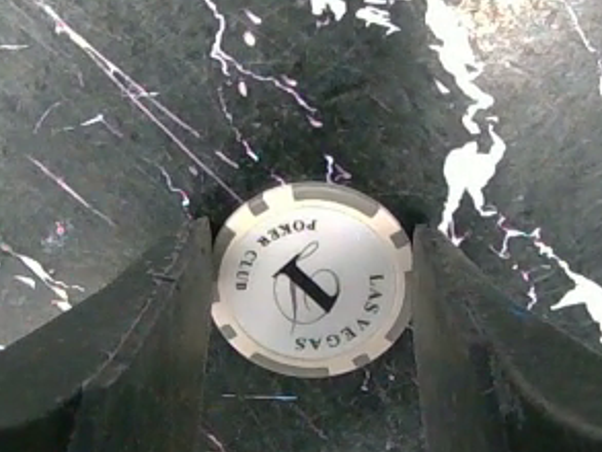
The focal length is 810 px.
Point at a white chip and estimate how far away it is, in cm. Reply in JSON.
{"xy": [311, 296], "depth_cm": 15.0}
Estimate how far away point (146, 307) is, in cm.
10.0
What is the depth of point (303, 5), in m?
0.138
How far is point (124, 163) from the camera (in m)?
0.147
